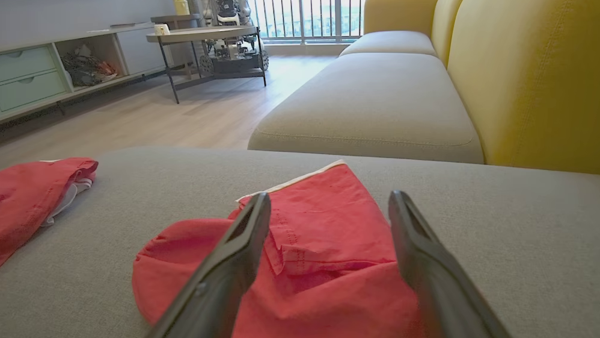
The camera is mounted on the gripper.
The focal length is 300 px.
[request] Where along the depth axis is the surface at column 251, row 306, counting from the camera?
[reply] It's about 0.219m away.
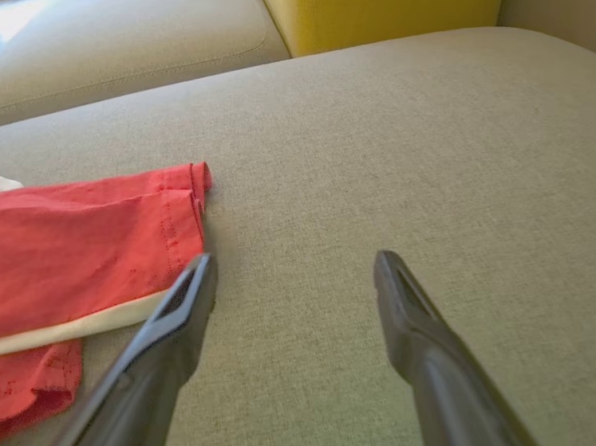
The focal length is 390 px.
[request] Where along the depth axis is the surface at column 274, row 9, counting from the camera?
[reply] It's about 0.713m away.
